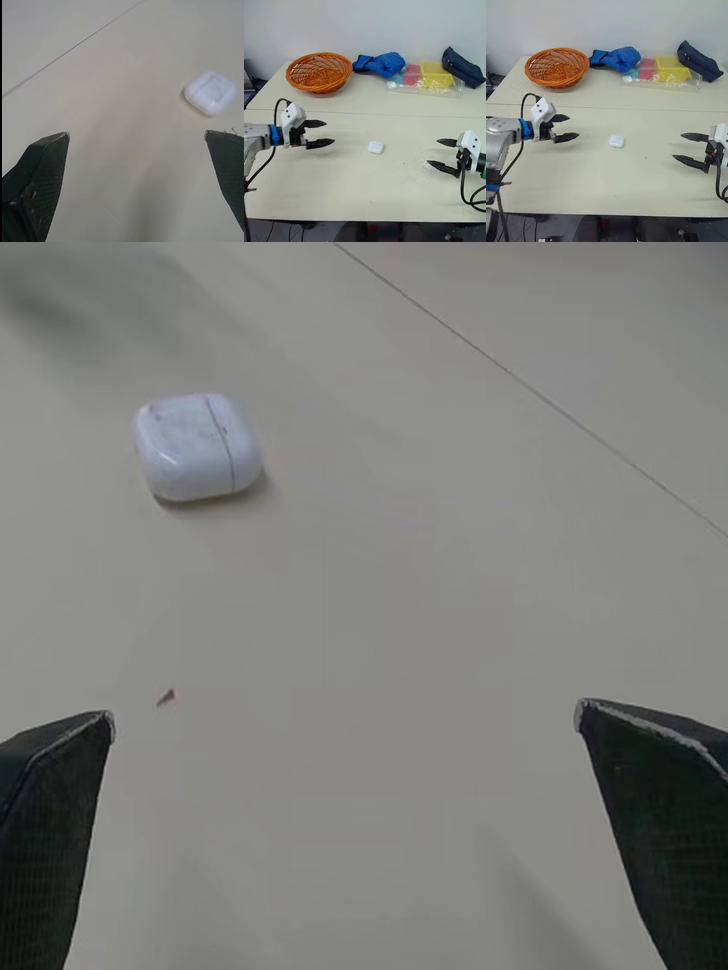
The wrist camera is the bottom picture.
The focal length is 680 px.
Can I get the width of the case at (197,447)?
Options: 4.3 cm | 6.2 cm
4.3 cm
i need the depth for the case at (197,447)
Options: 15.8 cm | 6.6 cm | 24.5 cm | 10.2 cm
24.5 cm
